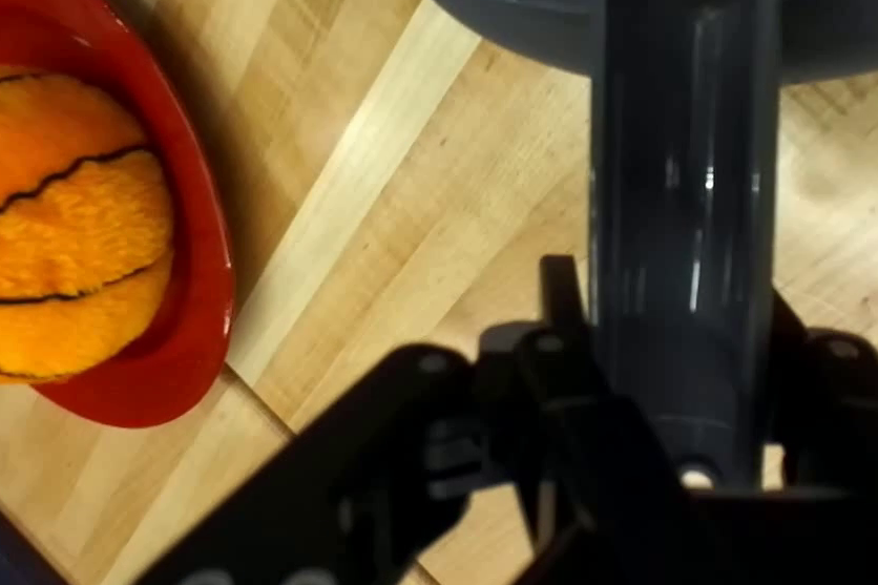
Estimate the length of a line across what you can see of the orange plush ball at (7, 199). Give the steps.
Physical span ≈ 12.9 cm
Edge pixels: (7, 67), (7, 381)
Apparent span = 381 - 67 = 314 px
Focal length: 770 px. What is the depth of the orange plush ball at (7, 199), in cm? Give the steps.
Depth = focal length · physical span / apparent span = 770 · 12.9 / 314 = 31.6 cm
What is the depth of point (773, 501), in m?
0.093
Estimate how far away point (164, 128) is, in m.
0.330
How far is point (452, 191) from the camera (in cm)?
29.3
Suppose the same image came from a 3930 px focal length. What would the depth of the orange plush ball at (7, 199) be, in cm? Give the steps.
Depth = focal length · physical span / apparent span = 3930 · 12.9 / 314 = 161.5 cm
